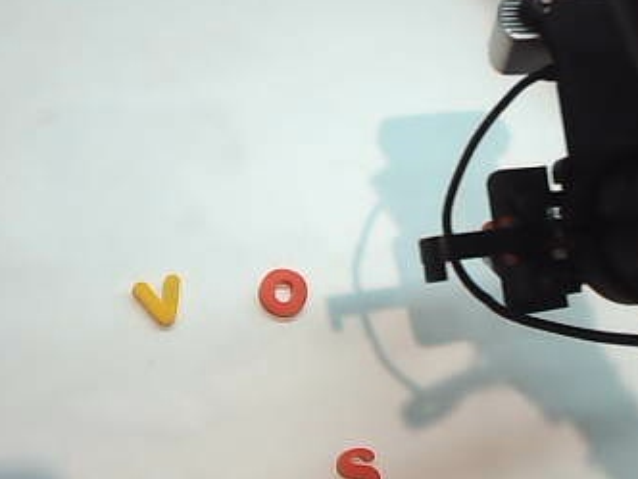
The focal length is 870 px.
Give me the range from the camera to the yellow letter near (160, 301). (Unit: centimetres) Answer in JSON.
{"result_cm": 43.3}
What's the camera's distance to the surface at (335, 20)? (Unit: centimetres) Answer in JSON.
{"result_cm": 52.5}
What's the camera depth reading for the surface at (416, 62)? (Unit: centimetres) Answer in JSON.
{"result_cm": 52.7}
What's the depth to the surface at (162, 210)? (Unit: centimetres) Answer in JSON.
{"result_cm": 45.5}
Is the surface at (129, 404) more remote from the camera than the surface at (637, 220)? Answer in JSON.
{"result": true}
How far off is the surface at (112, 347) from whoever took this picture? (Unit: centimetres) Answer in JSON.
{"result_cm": 42.4}
